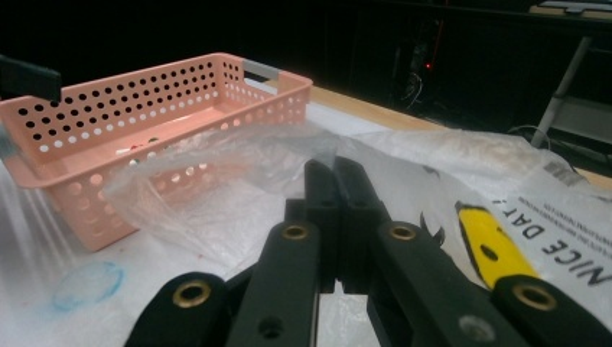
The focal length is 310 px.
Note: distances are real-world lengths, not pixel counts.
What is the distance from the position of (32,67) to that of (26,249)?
0.519 feet

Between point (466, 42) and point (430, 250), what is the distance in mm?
1981

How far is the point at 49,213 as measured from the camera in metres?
0.31

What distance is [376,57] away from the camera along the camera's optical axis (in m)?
1.57

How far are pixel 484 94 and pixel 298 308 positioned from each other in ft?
6.34

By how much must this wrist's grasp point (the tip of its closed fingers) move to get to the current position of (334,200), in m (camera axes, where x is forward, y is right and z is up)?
(-0.030, -0.001, 0.000)

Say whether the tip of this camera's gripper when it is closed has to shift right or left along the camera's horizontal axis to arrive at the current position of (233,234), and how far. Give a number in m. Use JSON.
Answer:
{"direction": "left", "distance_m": 0.071}

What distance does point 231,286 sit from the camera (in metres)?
0.06

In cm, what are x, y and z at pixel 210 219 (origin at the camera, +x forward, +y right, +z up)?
(28.2, -8.6, -4.1)

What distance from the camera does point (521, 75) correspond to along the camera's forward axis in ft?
4.83

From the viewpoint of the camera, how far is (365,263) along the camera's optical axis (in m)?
0.08

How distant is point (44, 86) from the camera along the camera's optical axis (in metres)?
0.24

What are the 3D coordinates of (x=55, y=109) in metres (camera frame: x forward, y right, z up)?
(0.369, -0.297, 0.076)

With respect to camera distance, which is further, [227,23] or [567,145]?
[567,145]

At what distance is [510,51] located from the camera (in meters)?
1.50

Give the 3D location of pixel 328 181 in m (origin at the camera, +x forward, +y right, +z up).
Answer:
(0.093, 0.007, -0.002)

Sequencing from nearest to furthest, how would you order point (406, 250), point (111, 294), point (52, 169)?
point (406, 250)
point (111, 294)
point (52, 169)

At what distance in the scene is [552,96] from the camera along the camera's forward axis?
133.2cm

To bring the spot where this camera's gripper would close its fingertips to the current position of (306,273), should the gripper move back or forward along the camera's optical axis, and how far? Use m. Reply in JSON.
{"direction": "back", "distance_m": 0.054}

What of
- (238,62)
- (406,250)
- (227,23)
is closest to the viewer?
(406,250)

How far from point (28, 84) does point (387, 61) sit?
161.0 cm

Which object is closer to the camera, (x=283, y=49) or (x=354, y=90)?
(x=283, y=49)

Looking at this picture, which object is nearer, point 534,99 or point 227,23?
point 227,23

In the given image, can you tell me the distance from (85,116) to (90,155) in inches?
1.94

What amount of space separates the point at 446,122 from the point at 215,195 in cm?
180.8

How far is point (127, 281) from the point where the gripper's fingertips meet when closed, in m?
0.22

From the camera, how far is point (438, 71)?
6.271ft
